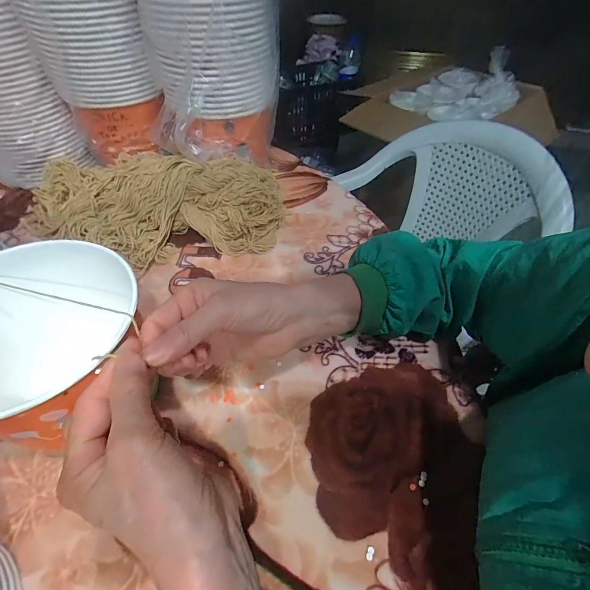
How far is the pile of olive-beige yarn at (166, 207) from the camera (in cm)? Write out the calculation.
Opposite edges: (24, 222), (282, 198)
Actual span ≈ 37.0 cm
Apparent span = √((282 - 24)² + (222 - 198)²) = 259 px
Focal length ≈ 330 px
Depth = focal length · actual span / apparent span = 330 · 37.0 / 259 = 47.1 cm
